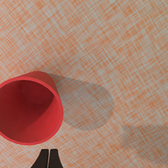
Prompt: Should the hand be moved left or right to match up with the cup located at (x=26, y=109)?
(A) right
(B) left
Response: B

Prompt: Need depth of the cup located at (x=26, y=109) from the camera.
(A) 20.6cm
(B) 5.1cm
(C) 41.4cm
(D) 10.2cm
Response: A

